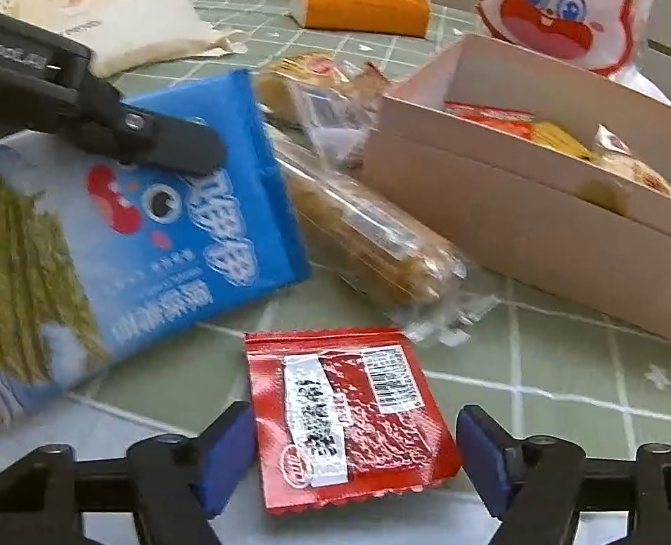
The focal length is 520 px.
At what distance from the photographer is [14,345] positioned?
149 mm

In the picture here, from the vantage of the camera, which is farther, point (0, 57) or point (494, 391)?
point (494, 391)

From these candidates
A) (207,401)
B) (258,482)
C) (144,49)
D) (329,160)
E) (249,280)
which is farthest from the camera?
(144,49)

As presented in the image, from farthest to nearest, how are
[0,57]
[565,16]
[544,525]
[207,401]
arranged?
[565,16] → [207,401] → [0,57] → [544,525]

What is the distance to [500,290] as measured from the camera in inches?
9.32

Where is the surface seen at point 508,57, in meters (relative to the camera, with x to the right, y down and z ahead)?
(0.130, -0.165, 0.361)

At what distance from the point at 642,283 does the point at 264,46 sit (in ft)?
1.396

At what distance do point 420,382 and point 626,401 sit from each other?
10.5 cm

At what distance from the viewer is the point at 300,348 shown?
0.163m

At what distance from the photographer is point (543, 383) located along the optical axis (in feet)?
0.644

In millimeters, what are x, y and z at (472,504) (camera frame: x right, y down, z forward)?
(43, 74, 151)

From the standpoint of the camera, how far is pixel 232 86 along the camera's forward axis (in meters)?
0.200

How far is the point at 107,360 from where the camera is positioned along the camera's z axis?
168 millimetres

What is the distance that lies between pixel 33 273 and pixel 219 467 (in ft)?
0.330

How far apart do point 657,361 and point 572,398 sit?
6.1cm

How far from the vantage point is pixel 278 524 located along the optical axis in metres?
0.140

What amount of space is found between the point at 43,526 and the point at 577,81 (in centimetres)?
40.8

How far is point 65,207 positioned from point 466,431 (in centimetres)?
14.2

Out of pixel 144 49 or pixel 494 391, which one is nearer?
pixel 494 391

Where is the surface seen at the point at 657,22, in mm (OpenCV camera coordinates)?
(897, -718, 1152)

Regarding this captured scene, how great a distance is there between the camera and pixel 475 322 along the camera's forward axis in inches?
8.63

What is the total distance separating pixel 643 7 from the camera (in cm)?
48.6

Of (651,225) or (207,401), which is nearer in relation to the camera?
(207,401)
